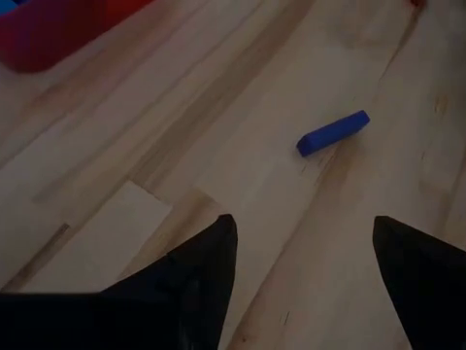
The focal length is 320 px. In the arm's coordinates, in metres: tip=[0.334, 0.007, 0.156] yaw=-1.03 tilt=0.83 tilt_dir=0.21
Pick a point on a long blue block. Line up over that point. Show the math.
Long blue block: at (349, 125)
Spot straight below the gripper: (226, 280)
Gap right in the image ≈ 0.103 m
Gap up in the image ≈ 0.144 m
Image right, in the arm's axes = (cos(yaw), sin(yaw)) = (cos(-1.03), sin(-1.03)) = (0.515, -0.857)
Image up, in the arm's axes = (-sin(yaw), cos(yaw)) = (0.857, 0.515)
Move = gap right × image right + gap up × image up = 0.103 × (0.515, -0.857) + 0.144 × (0.857, 0.515) = (0.176, -0.014) m
Goal = tip + move = (0.334, 0.007) + (0.176, -0.014) = (0.510, -0.007) m
Distance to move = √(0.176² + (-0.014)²) = 0.177 m
Lined up already (within 0.02 m)? 0.177 ≥ 0.02, so no
